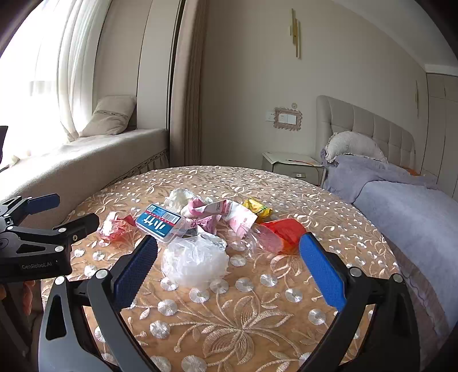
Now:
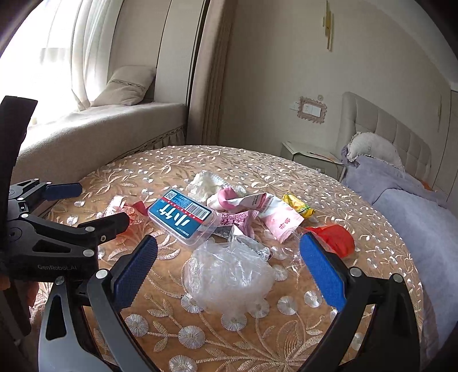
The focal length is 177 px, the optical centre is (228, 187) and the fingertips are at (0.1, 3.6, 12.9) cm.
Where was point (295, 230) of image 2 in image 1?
[251, 226]
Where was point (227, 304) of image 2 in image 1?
[192, 281]
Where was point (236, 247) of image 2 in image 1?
[197, 240]
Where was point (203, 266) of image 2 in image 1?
[174, 256]
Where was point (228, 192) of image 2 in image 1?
[196, 203]
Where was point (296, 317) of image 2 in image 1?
[251, 294]
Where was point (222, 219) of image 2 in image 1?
[191, 223]
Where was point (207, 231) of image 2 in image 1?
[178, 232]
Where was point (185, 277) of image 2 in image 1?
[163, 266]
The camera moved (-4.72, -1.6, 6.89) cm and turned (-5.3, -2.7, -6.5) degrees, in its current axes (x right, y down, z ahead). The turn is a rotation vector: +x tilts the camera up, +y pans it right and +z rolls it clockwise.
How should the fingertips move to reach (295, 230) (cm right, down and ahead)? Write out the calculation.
Same point in image 1: (251, 226)
Lens distortion: too large to triangulate
Depth: about 23.4 cm
Right of the camera: about 9.5 cm
Down from the camera: about 6.0 cm
Offset = (right, down, depth) - fingertips = (9.5, 6.0, 23.4) - (0.1, 3.6, 12.9) = (9.4, 2.4, 10.5) cm
Would the fingertips close on that exact spot? no
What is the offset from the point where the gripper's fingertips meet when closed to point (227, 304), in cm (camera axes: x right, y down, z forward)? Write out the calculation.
Same point in image 1: (192, 281)
Lens distortion: too large to triangulate
Depth: about 12.7 cm
Right of the camera: about -0.1 cm
Down from the camera: about 9.9 cm
Offset = (right, down, depth) - fingertips = (-0.1, 9.9, 12.7) - (0.1, 3.6, 12.9) = (-0.2, 6.3, -0.2) cm
Would the fingertips close on that exact spot? no
